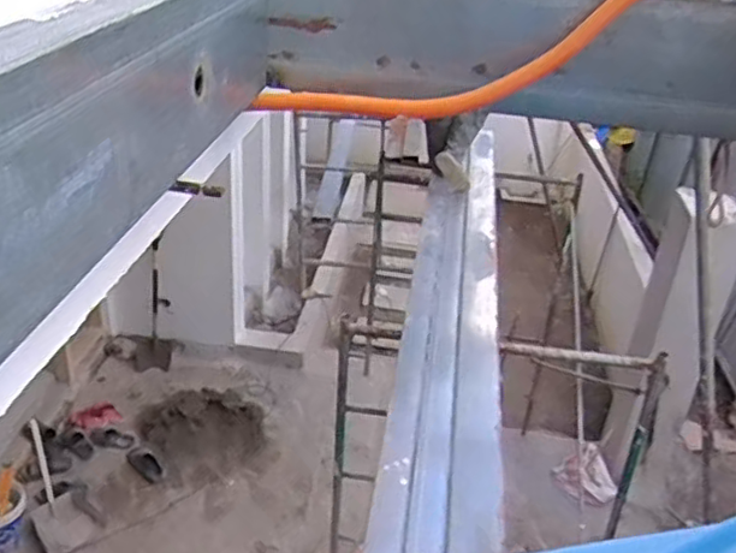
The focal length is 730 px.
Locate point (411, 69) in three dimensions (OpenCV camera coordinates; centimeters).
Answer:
(5.0, -23.6, 82.8)

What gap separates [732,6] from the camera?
0.796m

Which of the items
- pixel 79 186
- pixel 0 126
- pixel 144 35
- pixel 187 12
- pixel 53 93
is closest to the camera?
pixel 0 126

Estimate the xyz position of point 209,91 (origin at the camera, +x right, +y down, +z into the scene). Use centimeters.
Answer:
(-14.4, -16.8, 65.8)

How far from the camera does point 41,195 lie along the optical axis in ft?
1.325

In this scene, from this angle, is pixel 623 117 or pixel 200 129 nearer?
pixel 200 129

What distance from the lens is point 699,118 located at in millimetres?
852

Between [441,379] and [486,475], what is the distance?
0.660 metres

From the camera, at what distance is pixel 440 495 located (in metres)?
2.081

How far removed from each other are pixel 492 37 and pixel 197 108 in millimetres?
351

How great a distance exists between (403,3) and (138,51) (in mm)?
377

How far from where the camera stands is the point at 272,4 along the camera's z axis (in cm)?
81.3

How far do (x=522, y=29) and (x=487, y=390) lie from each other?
1947 millimetres

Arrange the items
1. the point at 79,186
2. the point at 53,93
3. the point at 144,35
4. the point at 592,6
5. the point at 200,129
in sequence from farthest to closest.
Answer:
the point at 592,6
the point at 200,129
the point at 144,35
the point at 79,186
the point at 53,93

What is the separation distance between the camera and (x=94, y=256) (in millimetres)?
476

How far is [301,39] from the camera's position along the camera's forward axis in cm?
83.1

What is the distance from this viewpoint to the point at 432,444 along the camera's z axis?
7.845ft

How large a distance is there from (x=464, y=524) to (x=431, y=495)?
12.1cm

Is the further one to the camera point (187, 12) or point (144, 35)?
point (187, 12)

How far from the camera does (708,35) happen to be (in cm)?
81.6

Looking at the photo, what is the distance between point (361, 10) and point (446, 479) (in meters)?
1.685

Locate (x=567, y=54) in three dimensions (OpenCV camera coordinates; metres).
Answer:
(0.215, -0.240, 0.787)

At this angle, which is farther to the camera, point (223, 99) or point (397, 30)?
point (397, 30)
